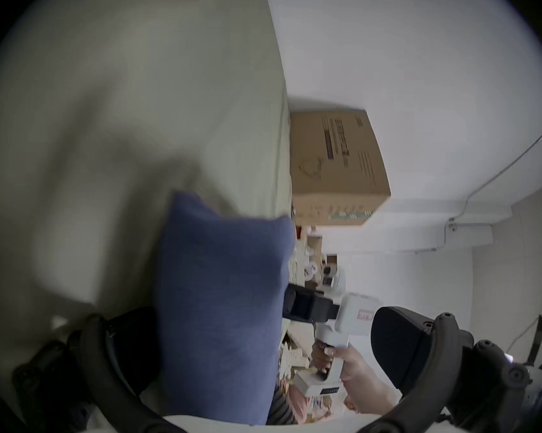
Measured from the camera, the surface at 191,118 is 0.09 m away.
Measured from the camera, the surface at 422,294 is 2.29 m away.
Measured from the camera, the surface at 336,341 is 0.24 m away.
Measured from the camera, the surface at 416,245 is 2.49 m away.
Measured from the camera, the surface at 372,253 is 2.73 m away.
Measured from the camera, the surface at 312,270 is 0.95 m away.
